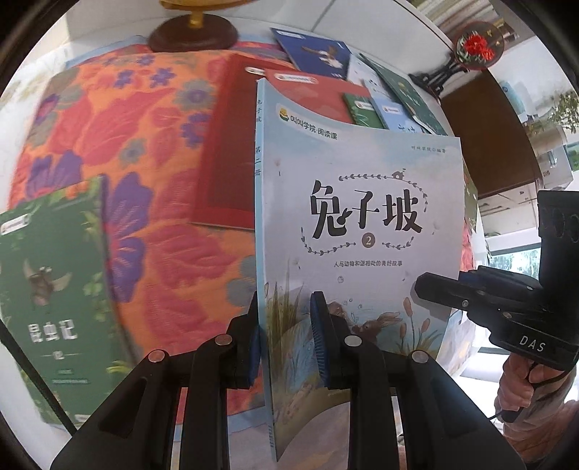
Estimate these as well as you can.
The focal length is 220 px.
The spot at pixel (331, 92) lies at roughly twenty-four centimetres from the camera.
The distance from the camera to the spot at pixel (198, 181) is seventeen centimetres.
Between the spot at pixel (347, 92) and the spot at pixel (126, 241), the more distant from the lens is the spot at pixel (347, 92).
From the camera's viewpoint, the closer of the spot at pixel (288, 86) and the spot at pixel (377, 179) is the spot at pixel (377, 179).
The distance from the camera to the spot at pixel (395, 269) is fourteen centimetres.
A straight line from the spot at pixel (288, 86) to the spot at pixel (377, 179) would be seventeen centimetres long.
